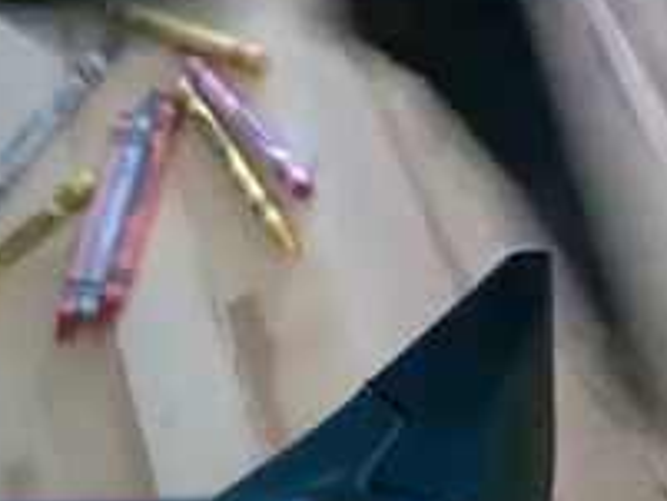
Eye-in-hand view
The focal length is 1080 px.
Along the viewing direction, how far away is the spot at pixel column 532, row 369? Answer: About 0.085m.
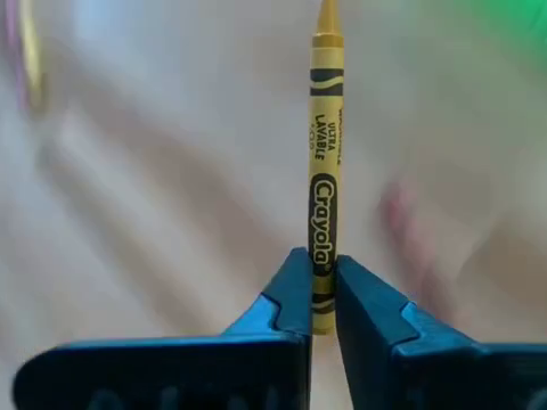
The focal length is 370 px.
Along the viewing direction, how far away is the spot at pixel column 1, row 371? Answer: About 0.254m.
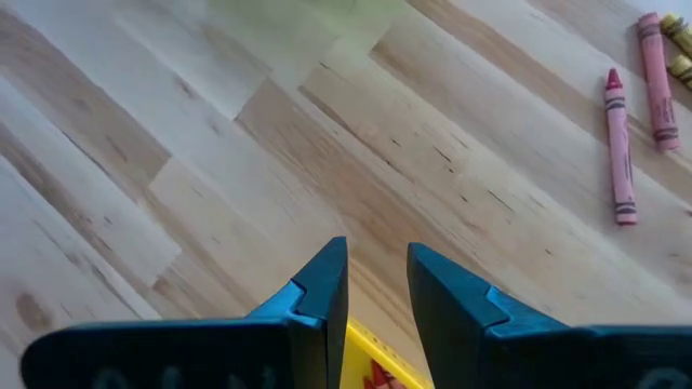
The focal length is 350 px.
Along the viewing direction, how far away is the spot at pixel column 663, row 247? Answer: About 0.199m.
